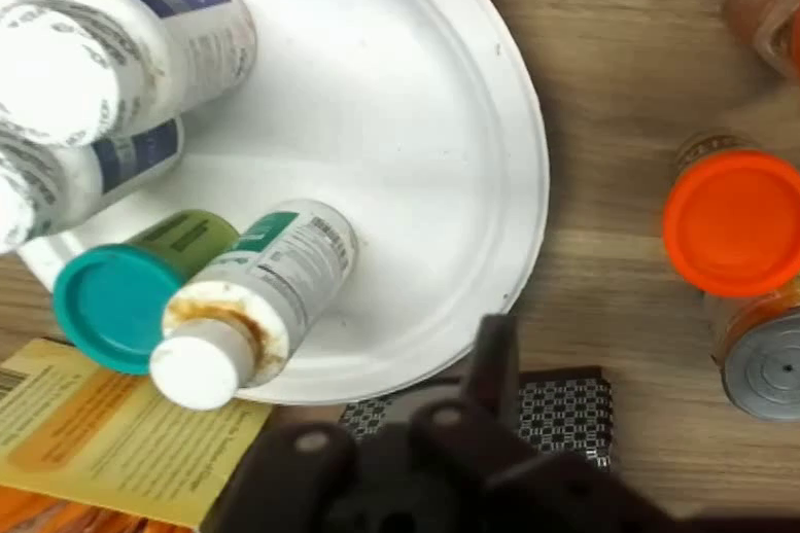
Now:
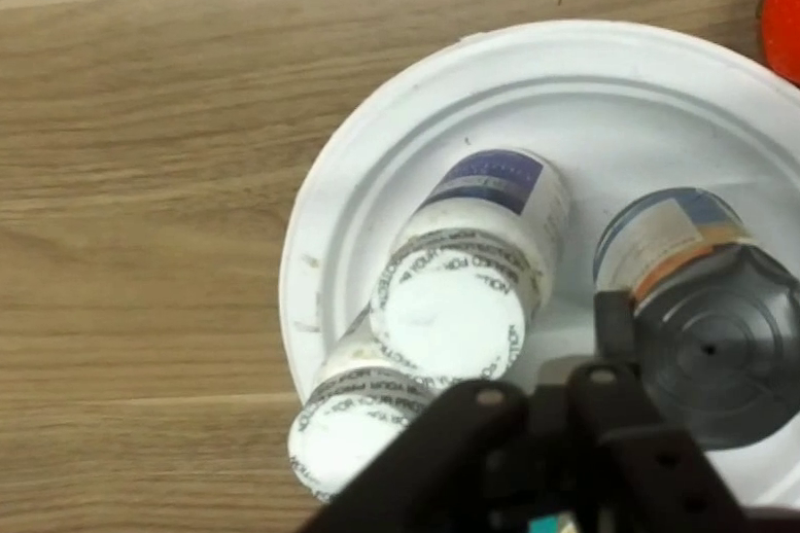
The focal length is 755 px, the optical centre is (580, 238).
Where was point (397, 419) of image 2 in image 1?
out of view
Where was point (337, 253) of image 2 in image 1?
hidden
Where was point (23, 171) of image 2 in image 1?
out of view
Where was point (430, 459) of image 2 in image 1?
on the gripper
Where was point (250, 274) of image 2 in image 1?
out of view
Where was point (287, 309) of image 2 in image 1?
out of view
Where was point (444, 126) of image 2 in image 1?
out of view
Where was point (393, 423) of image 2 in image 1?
out of view
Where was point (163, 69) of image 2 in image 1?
out of view
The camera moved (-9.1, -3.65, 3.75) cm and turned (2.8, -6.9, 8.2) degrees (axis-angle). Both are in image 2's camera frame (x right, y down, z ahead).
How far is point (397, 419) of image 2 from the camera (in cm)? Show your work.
In image 1: out of view, so can't triangulate
Depth ≈ 19.7 cm
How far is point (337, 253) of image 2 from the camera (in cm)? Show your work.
In image 1: hidden, so can't triangulate
Depth ≈ 25.7 cm
